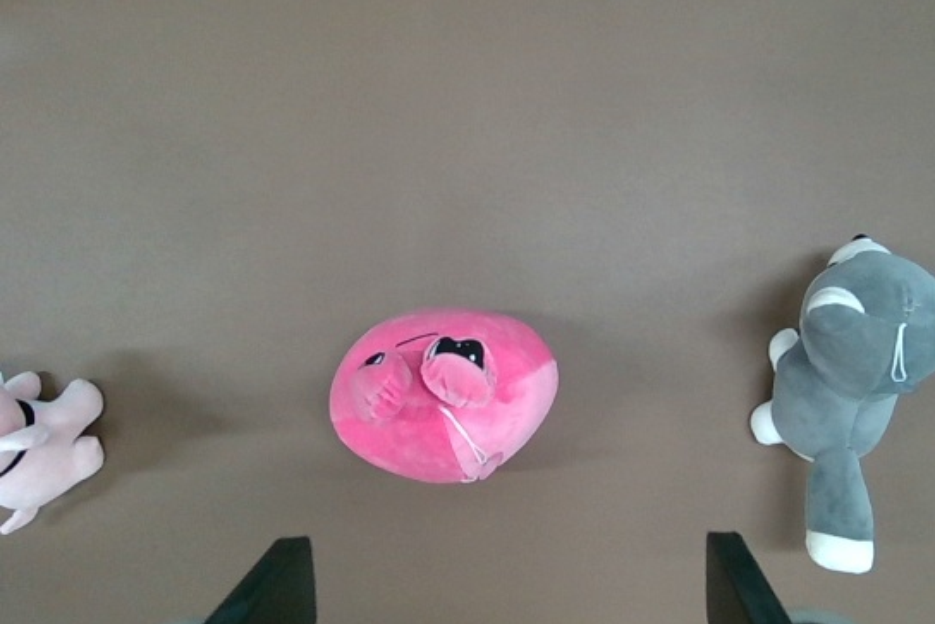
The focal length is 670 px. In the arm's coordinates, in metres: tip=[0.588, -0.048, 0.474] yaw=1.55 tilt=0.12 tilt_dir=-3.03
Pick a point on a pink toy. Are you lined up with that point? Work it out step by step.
Pink toy: pixel (446, 397)
Where the gripper would land: (544, 377)
Gap right in the picture ~ -0.067 m
Gap up in the picture ~ -0.004 m
Picture right, in the arm's axes = (cos(yaw), sin(yaw)) = (cos(1.55), sin(1.55)) = (0.021, 1.000)
Picture up, in the arm's axes = (-sin(yaw), cos(yaw)) = (-1.000, 0.021)
Move = gap right * picture right + gap up * picture up = -0.067 * (0.021, 1.000) + (-0.004) * (-1.000, 0.021) = (0.003, -0.067) m
Target = tip + move = (0.588, -0.048) + (0.003, -0.067) = (0.591, -0.115) m
Distance to move = sqrt(0.003**2 + (-0.067)**2) = 0.067 m
Lined up (within 0.02 m)? 0.067 >= 0.02, so no
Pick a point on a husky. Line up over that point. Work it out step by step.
Husky: pixel (860, 387)
Where the gripper would land: (544, 377)
Gap right in the picture ~ 0.248 m
Gap up in the picture ~ -0.008 m
Picture right, in the arm's axes = (cos(yaw), sin(yaw)) = (cos(1.55), sin(1.55)) = (0.021, 1.000)
Picture up, in the arm's axes = (-sin(yaw), cos(yaw)) = (-1.000, 0.021)
Move = gap right * picture right + gap up * picture up = 0.248 * (0.021, 1.000) + (-0.008) * (-1.000, 0.021) = (0.013, 0.248) m
Target = tip + move = (0.588, -0.048) + (0.013, 0.248) = (0.601, 0.200) m
Distance to move = sqrt(0.013**2 + 0.248**2) = 0.248 m
Already lined up (within 0.02 m)? 0.248 >= 0.02, so no
